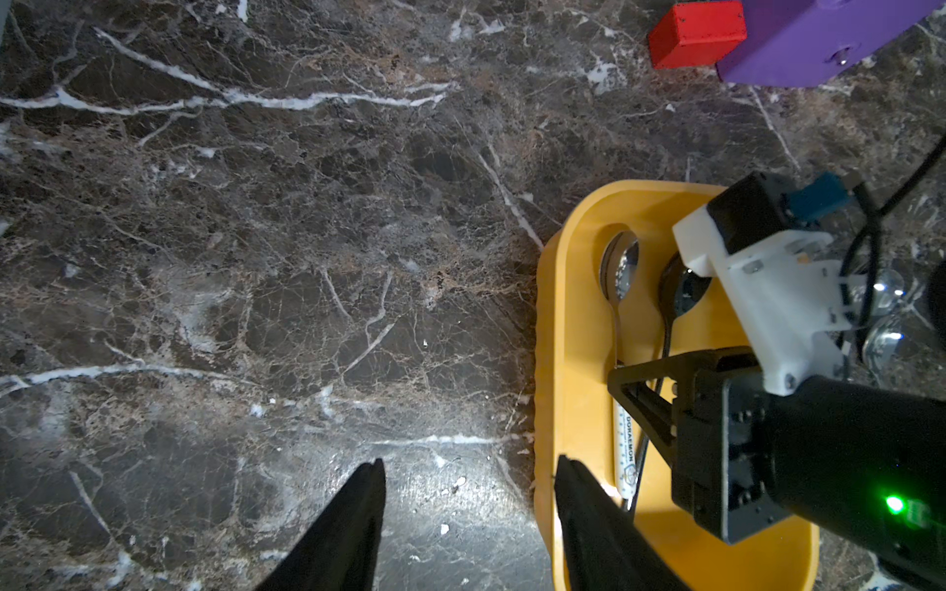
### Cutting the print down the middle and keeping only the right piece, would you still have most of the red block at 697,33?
Yes.

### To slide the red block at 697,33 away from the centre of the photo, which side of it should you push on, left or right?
Left.

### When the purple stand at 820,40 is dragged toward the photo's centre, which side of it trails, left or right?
Right.

